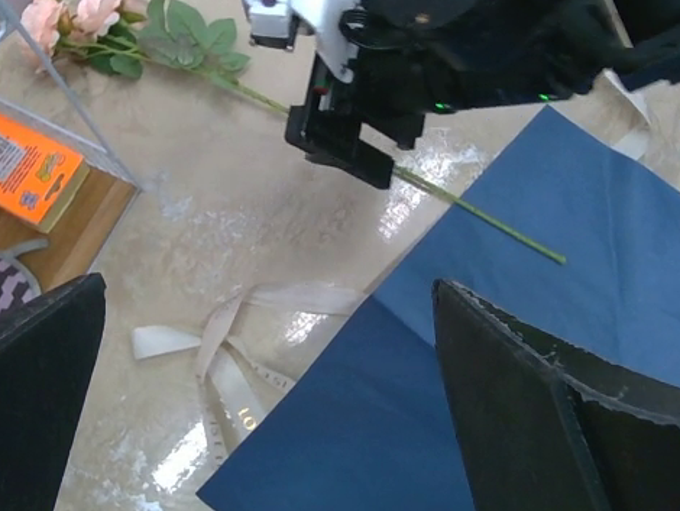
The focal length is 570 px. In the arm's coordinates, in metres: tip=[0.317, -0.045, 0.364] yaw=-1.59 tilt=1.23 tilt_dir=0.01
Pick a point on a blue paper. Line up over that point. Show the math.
Blue paper: pixel (353, 459)
Going straight down, the gripper lands at: (304, 370)
Error right in the picture ≈ 0.028 m
Error up in the picture ≈ -0.048 m
Picture right, in the arm's axes = (cos(yaw), sin(yaw)) = (cos(-1.59), sin(-1.59)) = (-0.019, -1.000)
Picture up, in the arm's axes = (-sin(yaw), cos(yaw)) = (1.000, -0.019)
Move = error right · picture right + error up · picture up = 0.028 · (-0.019, -1.000) + (-0.048) · (1.000, -0.019) = (-0.049, -0.027) m
New position = tip + move = (0.317, -0.045) + (-0.049, -0.027) = (0.268, -0.072) m
Length of the move = √((-0.049)² + (-0.027)²) = 0.056 m
Lined up to begin with (within 0.02 m)? 0.056 ≥ 0.02, so no
